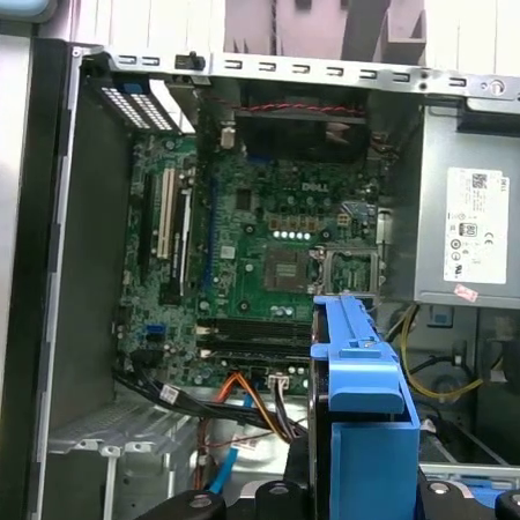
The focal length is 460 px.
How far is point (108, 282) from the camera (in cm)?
41.1
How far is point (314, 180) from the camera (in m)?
0.45
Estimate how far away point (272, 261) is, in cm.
44.6
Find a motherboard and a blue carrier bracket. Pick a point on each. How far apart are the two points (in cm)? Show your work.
Motherboard: at (237, 236), depth ≈ 44.9 cm
Blue carrier bracket: at (363, 363), depth ≈ 11.1 cm
Difference across the image ≈ 11.2 cm
Depth difference = 44.9 − 11.1 = 33.8 cm
Total distance = √(difference across the image² + depth difference²) = √(11.2² + 33.8²) = 35.6 cm
